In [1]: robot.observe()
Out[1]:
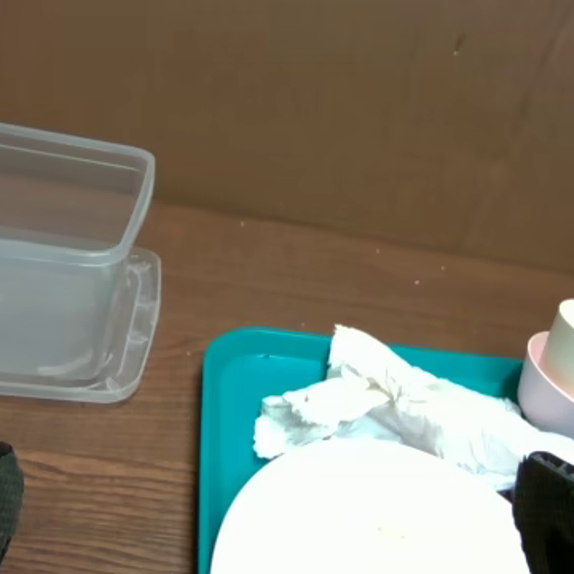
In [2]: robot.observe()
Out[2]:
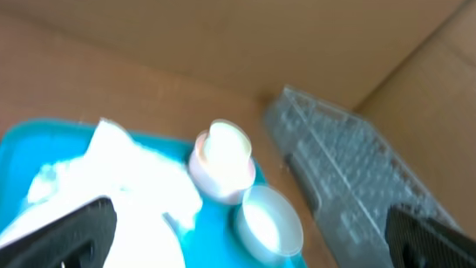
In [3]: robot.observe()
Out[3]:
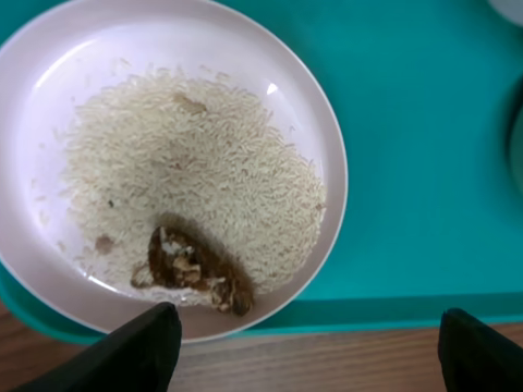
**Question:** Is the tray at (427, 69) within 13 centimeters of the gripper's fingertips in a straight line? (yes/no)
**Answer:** no

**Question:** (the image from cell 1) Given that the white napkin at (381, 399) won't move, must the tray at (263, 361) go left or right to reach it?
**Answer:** right

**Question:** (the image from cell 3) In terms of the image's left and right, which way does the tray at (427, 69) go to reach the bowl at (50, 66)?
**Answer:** left

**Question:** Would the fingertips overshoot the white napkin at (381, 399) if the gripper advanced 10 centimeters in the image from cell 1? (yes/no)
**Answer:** no

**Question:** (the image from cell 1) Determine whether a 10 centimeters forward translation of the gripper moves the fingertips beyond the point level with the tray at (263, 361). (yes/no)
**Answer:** no

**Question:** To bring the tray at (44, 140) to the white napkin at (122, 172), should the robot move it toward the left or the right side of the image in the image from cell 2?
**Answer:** right

